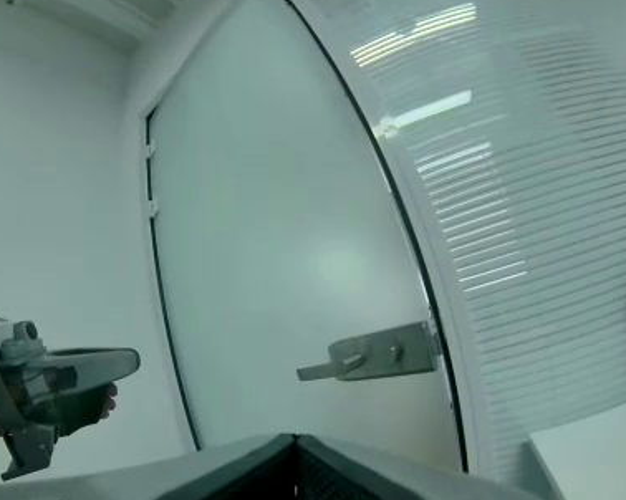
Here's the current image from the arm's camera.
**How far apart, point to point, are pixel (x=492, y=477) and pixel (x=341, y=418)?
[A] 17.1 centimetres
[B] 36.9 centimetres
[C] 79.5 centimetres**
B

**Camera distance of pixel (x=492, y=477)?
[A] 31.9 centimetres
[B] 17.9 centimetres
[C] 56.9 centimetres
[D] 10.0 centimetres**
A

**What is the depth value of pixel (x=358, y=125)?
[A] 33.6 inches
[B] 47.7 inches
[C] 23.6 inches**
C

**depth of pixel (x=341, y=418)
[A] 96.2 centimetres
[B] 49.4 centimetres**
B

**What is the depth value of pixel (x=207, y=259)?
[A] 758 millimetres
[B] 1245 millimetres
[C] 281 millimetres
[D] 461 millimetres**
A

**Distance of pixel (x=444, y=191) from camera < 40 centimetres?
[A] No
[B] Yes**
A

